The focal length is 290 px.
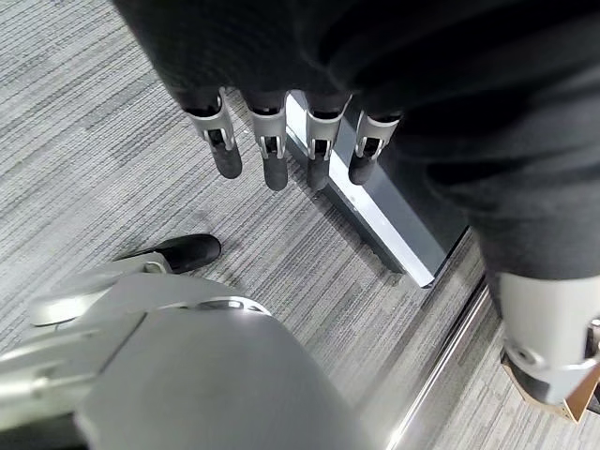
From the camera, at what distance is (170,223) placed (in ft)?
1.785

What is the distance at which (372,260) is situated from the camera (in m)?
0.703

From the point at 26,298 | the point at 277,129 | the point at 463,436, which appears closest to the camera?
the point at 277,129

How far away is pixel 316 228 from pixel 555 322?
0.569 metres

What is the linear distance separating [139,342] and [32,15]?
69.2 cm

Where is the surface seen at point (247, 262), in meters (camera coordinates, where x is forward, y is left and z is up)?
(0.591, 0.120, -0.043)

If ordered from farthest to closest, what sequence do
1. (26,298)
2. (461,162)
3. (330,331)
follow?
(330,331)
(26,298)
(461,162)

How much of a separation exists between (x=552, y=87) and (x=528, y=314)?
0.063 metres

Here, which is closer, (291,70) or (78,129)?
(291,70)

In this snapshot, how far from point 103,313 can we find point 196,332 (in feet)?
0.319

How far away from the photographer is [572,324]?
0.080 meters

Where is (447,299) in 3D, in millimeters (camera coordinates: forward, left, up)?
(794, -381, -156)

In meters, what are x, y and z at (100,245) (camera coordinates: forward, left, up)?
(0.507, 0.354, -0.006)

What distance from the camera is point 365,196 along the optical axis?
528 millimetres

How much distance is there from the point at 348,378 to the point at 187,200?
523mm

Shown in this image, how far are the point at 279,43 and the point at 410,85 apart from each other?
0.092 ft

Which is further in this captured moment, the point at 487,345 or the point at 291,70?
the point at 487,345

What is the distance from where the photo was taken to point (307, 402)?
0.077 metres

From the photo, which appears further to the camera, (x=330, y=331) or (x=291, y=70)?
(x=330, y=331)

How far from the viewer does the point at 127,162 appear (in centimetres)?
52.0

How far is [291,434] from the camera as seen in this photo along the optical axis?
2.54 inches

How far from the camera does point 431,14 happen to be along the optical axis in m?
0.046

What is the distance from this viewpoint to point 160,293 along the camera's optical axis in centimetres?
14.8
